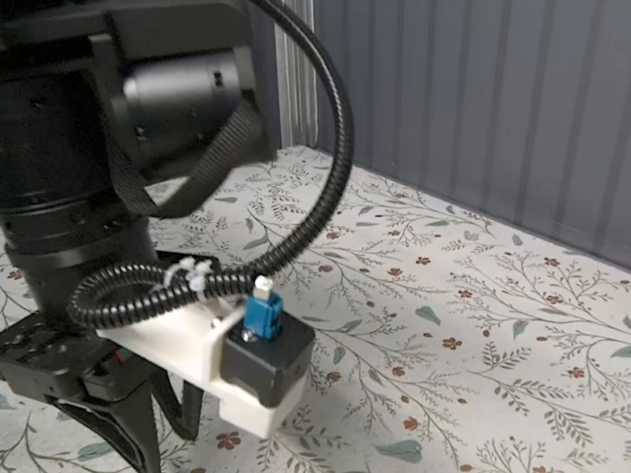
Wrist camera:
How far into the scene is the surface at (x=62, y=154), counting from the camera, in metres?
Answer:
about 0.250m
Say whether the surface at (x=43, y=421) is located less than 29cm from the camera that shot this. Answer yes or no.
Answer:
no
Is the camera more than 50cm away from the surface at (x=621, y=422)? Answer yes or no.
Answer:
no
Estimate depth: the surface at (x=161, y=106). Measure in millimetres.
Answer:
about 237mm
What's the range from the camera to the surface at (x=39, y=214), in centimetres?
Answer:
about 25.3cm
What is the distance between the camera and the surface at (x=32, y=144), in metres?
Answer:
about 0.245m
